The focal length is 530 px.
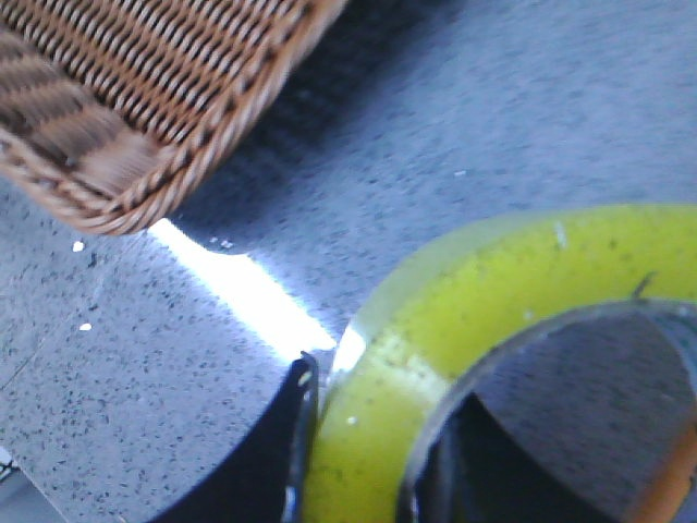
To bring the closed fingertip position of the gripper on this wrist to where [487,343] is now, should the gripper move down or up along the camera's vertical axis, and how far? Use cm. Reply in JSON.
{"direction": "up", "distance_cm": 2.0}

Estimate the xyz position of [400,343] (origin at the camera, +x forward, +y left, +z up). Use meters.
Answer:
(0.072, -0.006, -0.013)

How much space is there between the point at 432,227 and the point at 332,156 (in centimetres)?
5.8

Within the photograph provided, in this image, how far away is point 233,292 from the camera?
0.251m

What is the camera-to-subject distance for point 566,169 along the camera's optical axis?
23.9 cm

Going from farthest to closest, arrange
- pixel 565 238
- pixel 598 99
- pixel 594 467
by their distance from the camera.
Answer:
pixel 598 99, pixel 594 467, pixel 565 238

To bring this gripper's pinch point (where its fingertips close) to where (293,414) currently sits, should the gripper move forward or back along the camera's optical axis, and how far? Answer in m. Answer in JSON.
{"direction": "back", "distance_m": 0.030}

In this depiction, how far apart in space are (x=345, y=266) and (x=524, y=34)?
0.135 meters

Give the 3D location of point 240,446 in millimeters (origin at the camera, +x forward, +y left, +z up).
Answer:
(79, 17, -29)

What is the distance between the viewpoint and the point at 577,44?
0.803ft

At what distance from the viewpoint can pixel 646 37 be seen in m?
0.242

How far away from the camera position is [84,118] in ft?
0.766

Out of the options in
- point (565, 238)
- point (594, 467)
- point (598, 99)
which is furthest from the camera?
point (598, 99)

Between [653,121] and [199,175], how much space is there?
19.6 cm

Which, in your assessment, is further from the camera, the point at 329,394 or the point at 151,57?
the point at 151,57

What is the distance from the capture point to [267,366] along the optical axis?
0.245 meters

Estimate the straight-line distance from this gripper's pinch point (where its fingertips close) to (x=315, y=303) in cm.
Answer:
13.0

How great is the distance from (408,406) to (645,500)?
0.150 meters

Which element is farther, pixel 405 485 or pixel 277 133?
pixel 277 133

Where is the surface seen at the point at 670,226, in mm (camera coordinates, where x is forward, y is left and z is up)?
(70, -41, 3)

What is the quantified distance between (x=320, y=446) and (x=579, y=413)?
138mm

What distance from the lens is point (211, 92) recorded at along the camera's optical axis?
0.247 meters

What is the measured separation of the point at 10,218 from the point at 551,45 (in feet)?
0.897

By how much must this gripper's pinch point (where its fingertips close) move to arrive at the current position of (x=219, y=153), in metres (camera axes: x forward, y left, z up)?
(0.071, 0.048, 0.066)

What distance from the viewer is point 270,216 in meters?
0.252

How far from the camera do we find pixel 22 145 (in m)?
0.197

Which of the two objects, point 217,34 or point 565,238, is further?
point 217,34
